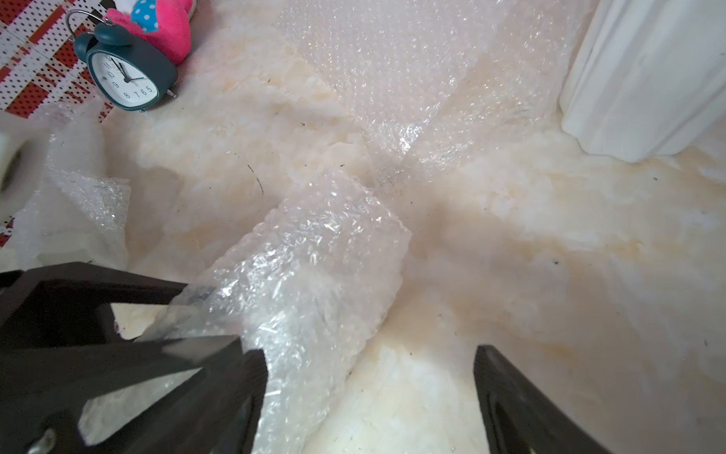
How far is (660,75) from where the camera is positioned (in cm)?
12.5

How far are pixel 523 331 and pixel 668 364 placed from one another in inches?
2.65

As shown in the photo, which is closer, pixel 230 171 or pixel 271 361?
pixel 271 361

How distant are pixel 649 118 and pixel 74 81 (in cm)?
74.0

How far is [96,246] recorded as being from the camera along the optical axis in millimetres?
280

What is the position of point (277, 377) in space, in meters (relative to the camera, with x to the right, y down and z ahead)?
(-0.043, 0.071, 0.136)

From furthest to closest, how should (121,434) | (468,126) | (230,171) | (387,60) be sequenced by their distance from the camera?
(230,171) → (387,60) → (468,126) → (121,434)

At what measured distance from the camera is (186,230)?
0.292 metres

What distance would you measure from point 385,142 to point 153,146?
1.151ft

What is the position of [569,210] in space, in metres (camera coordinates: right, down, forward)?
(0.141, -0.011, 0.177)

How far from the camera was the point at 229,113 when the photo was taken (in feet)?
1.123

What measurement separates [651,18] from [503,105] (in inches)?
3.78

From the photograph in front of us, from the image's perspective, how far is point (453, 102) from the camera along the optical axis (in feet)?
0.667

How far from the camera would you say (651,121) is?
0.469ft

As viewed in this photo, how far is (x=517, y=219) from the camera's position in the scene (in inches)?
7.30

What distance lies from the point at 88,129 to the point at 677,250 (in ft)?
2.041

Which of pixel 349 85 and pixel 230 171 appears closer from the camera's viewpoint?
pixel 349 85

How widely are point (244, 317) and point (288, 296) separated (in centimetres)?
2.4

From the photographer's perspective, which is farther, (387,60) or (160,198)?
(160,198)

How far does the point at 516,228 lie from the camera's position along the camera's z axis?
0.603 ft

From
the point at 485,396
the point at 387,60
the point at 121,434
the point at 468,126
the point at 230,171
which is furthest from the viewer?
the point at 230,171

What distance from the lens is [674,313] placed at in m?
0.144

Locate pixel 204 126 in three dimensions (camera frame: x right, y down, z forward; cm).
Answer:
(-21.1, -12.5, 35.1)
